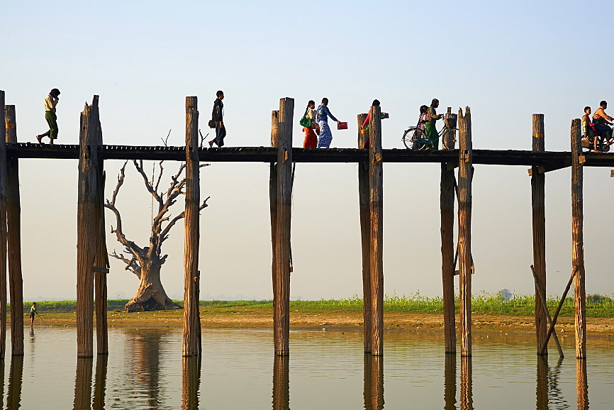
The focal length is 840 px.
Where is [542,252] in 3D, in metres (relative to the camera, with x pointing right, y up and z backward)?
(6.37, -1.29, -22.83)

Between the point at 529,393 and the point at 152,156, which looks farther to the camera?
the point at 152,156

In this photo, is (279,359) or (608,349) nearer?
(279,359)

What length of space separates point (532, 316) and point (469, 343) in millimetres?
15062

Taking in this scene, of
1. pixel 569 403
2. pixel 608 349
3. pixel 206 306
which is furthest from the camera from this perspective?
pixel 206 306

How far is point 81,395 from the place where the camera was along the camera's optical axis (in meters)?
15.4

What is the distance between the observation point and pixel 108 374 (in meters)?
18.7

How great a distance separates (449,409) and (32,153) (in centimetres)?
1228

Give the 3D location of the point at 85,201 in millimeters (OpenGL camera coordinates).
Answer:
(-5385, 78, -20420)

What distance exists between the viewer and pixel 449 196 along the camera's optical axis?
22742mm

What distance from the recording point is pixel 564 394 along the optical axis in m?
16.2

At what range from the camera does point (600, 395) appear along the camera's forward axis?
1604 cm

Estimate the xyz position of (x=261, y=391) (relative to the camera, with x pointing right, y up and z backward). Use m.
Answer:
(-0.89, -3.62, -16.35)

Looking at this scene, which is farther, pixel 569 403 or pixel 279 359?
pixel 279 359

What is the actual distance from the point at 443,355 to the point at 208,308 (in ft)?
75.0

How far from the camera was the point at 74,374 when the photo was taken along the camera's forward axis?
61.4 feet

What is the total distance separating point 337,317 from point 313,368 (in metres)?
18.3

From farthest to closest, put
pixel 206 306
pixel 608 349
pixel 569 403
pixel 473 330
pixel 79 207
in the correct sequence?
1. pixel 206 306
2. pixel 473 330
3. pixel 608 349
4. pixel 79 207
5. pixel 569 403

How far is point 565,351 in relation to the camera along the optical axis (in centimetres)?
2581

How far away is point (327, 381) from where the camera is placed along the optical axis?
17.8 metres

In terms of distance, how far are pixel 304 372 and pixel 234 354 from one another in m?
4.93

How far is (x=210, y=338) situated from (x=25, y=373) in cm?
1215

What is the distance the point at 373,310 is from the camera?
2102 cm
